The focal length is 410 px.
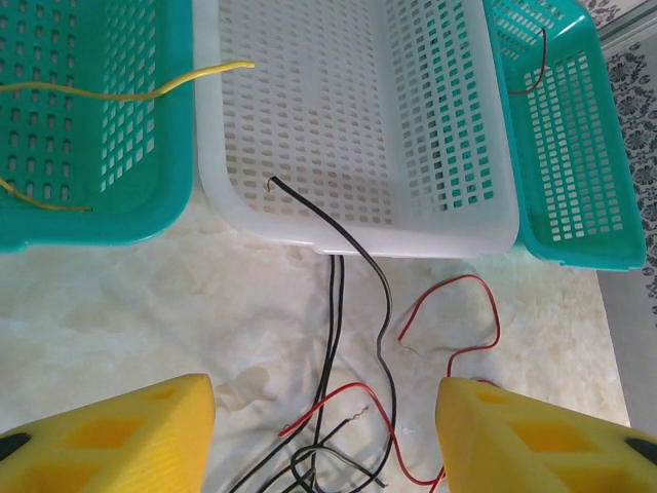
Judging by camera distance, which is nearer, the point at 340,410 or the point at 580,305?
the point at 340,410

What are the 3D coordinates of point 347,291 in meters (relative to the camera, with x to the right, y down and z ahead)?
(0.023, 0.036, 0.354)

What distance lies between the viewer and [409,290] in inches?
15.54

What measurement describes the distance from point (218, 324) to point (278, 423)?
0.283 ft

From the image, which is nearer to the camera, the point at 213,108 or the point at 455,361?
the point at 213,108

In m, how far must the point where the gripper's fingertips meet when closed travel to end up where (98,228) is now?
0.12

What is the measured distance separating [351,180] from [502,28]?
0.35 m

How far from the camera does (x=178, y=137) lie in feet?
0.61

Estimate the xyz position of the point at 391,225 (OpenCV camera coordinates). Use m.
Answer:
(0.067, -0.024, 0.390)

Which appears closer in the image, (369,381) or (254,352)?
(254,352)

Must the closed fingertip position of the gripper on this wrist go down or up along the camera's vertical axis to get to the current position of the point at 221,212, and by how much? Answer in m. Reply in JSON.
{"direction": "up", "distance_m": 0.052}

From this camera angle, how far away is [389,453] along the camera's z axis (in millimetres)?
343

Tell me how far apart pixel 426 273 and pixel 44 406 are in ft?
1.08

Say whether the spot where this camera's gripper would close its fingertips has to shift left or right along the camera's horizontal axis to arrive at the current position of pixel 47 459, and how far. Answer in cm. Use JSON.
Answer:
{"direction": "left", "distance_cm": 4.1}

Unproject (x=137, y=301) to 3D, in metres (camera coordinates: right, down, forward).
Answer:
(-0.120, 0.033, 0.260)

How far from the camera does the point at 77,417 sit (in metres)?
0.07

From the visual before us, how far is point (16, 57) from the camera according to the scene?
24.6cm

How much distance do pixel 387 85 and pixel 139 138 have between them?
292 millimetres

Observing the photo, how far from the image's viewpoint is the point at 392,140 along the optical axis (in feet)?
1.35

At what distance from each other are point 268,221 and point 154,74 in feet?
0.30

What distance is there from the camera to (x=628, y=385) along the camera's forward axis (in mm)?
644

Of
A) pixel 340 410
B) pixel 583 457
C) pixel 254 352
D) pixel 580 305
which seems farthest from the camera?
pixel 580 305

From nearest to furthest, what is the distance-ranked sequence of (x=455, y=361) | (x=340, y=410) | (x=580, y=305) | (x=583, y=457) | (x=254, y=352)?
(x=583, y=457), (x=254, y=352), (x=340, y=410), (x=455, y=361), (x=580, y=305)

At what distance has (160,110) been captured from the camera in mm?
190

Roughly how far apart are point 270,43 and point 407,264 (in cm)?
23.9

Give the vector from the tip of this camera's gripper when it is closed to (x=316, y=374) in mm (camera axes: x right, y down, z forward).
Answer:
(-5, 64, 227)

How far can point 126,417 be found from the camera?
72 millimetres
